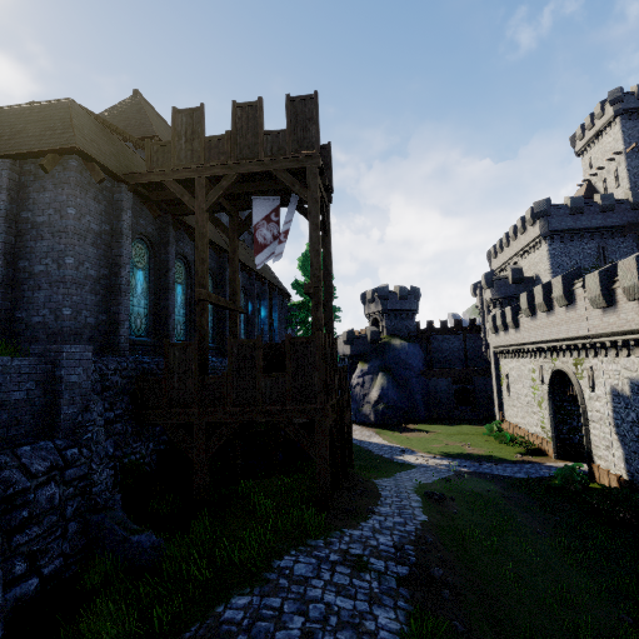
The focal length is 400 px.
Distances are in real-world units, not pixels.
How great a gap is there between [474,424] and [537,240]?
844 inches

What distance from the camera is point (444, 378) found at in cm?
4952

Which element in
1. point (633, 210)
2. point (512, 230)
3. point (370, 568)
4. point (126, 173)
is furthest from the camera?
point (512, 230)

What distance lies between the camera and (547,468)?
26.1 metres

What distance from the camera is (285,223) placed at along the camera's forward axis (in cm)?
1543

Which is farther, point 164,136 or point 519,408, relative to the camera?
point 519,408

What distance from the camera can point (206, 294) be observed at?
43.1ft

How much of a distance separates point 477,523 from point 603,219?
3970cm

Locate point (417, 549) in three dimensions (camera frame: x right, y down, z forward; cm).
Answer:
(241, 564, 988)

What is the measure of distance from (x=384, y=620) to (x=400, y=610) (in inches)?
22.1

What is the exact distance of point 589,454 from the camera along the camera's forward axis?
76.4 ft

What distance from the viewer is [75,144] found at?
11.7 m

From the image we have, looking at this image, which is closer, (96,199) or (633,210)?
(96,199)

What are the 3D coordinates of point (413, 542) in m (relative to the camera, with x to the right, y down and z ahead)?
(2.40, 5.65, 10.24)

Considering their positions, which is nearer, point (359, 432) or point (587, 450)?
point (587, 450)

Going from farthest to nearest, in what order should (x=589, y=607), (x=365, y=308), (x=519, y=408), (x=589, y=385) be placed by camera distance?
(x=365, y=308) > (x=519, y=408) > (x=589, y=385) > (x=589, y=607)

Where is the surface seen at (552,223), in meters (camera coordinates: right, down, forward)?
(24.66, -10.24, 41.39)

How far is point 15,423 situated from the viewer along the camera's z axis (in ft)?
29.6

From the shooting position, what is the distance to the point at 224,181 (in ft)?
43.9

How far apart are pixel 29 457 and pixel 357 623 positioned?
7.38m

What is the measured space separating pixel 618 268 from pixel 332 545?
17542 mm

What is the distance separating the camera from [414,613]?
7745 mm

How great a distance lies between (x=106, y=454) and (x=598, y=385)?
947 inches
